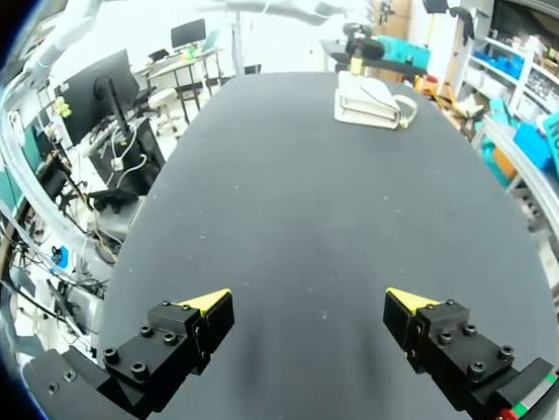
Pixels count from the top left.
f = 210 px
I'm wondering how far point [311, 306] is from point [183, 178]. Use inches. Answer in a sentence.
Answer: The 3D distance between point [183, 178] and point [311, 306] comes to 10.5 inches.
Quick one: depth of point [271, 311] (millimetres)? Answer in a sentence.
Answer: The distance between the lens and point [271, 311] is 187 millimetres.
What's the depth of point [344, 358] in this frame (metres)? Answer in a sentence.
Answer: Along the camera's viewing axis, point [344, 358] is 0.152 metres out.
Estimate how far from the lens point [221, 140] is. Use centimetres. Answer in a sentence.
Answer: Point [221, 140] sits 38.1 centimetres from the camera.
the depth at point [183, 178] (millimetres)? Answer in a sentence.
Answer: Relative to the camera, point [183, 178] sits at a depth of 319 millimetres.
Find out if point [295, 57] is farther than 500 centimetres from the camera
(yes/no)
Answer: No
